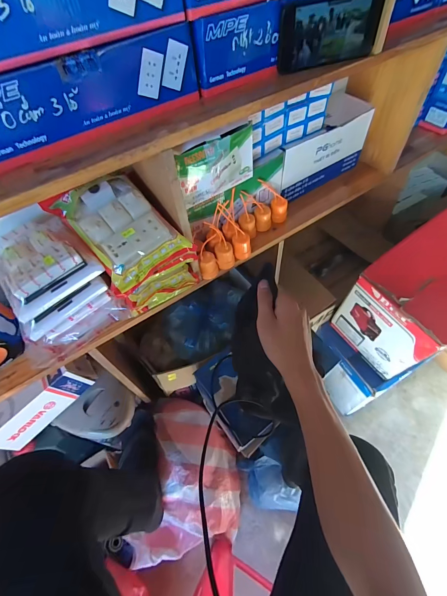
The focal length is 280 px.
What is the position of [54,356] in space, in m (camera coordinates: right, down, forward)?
(-0.301, 0.105, 0.501)

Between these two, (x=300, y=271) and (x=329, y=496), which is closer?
(x=329, y=496)

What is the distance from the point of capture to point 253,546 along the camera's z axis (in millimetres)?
875

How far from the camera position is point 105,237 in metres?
0.455

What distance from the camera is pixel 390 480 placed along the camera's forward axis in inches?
15.08

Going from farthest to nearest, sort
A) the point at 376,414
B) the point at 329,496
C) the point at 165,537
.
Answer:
the point at 376,414
the point at 165,537
the point at 329,496

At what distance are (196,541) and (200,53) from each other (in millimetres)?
1055

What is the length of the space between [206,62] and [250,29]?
0.076 m

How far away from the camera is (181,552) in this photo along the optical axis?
754mm

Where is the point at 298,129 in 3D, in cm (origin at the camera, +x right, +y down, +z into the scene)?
(15.9, -35.7, 59.5)

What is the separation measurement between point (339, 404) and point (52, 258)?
3.320 feet

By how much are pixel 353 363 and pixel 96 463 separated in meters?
0.851

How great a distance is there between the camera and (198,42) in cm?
36.5

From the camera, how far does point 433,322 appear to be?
0.629 m

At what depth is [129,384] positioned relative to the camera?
737 millimetres

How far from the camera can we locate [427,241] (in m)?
0.730

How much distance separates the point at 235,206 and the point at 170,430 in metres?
0.636

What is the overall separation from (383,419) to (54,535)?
1.024 m

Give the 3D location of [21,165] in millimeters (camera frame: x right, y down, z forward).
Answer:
(-245, -161, 341)

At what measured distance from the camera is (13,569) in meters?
0.410

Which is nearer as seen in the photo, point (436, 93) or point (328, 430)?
point (328, 430)

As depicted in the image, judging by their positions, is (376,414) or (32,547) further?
(376,414)

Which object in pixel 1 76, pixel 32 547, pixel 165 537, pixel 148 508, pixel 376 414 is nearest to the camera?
pixel 1 76
